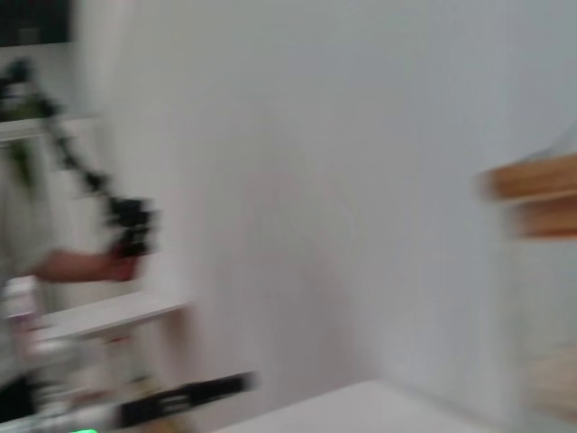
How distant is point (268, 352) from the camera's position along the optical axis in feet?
4.775

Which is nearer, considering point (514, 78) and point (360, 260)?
point (514, 78)

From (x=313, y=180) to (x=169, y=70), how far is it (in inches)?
38.13

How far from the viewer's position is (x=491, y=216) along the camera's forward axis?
2.247 feet

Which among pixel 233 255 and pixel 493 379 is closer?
pixel 493 379

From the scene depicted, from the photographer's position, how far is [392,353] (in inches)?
36.86

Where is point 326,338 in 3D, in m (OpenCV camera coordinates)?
(0.068, 0.253, 1.145)

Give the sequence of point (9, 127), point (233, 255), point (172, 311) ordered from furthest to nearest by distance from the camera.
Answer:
point (9, 127) → point (172, 311) → point (233, 255)

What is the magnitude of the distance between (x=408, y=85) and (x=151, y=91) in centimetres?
149.4

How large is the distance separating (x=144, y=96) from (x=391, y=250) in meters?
1.564

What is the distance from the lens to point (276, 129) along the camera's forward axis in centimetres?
119.1

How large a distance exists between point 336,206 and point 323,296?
0.214 m

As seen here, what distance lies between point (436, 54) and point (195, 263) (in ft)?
4.652

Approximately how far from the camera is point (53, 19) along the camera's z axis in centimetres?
389.1

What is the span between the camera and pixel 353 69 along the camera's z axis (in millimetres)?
894

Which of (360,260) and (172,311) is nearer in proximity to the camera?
(360,260)

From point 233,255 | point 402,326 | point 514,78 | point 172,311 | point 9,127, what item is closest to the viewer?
point 514,78

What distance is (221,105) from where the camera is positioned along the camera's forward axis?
146.1cm

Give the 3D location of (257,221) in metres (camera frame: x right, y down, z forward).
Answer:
(-0.094, 0.009, 1.373)

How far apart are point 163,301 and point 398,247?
167.1 cm

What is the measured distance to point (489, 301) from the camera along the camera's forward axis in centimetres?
71.4

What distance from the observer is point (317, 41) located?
3.196 ft

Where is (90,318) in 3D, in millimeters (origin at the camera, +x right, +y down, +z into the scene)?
(-822, 407, 2218)
